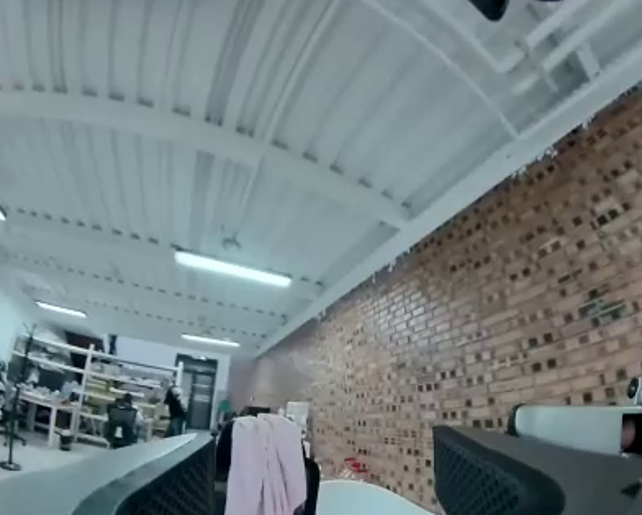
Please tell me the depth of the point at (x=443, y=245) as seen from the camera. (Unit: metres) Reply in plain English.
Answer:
The camera is 1.70 m from the point at (x=443, y=245).
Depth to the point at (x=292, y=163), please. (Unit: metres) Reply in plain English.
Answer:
It's 1.85 m away.
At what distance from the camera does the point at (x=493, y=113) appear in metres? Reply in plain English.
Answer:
I'd estimate 1.44 m.
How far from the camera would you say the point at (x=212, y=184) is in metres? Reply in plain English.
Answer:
The point at (x=212, y=184) sits about 2.13 m away.
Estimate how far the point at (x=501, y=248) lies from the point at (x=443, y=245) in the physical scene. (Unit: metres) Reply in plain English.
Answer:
roughly 0.47 m
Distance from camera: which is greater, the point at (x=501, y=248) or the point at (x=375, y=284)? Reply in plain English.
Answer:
The point at (x=375, y=284) lies farther out.
